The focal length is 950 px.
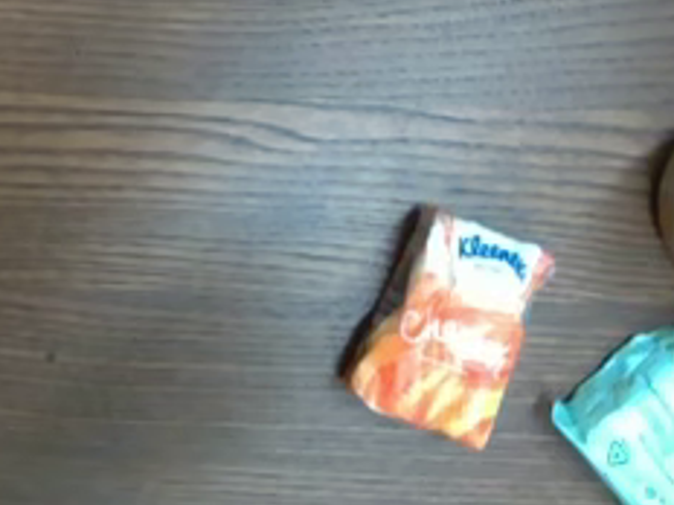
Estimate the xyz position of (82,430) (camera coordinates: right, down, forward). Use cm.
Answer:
(-9.6, 6.7, 34.8)

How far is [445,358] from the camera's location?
1.099 feet

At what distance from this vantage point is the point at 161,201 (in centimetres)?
34.7

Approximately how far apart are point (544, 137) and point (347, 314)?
0.331 ft

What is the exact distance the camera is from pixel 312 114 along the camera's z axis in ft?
1.162

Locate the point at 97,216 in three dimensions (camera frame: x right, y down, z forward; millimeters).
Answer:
(-90, -14, 344)

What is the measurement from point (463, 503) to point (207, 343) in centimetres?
11.5

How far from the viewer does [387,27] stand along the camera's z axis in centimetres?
35.7

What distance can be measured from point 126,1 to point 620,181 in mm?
199

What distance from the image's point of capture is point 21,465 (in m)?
0.345

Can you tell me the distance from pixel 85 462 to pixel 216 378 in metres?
0.058

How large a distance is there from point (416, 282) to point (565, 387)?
0.083 m

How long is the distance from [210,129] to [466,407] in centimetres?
13.6

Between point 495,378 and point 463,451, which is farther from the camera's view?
point 463,451

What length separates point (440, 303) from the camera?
0.332 m

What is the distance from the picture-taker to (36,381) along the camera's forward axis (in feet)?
1.128

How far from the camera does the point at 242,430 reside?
35.6 cm

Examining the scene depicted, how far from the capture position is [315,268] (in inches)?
14.07

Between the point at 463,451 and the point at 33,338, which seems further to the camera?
the point at 463,451

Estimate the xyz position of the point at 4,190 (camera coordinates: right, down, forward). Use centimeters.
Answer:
(-12.4, -2.3, 33.8)
